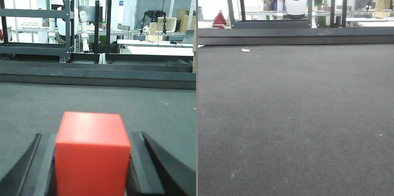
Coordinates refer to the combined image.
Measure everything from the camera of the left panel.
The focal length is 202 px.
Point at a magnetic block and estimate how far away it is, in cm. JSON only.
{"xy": [92, 153], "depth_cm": 8.8}
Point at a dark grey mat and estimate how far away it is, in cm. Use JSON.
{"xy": [19, 110], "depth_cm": 69.1}
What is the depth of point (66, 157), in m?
0.089
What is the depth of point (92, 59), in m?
1.805
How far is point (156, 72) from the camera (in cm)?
89.7
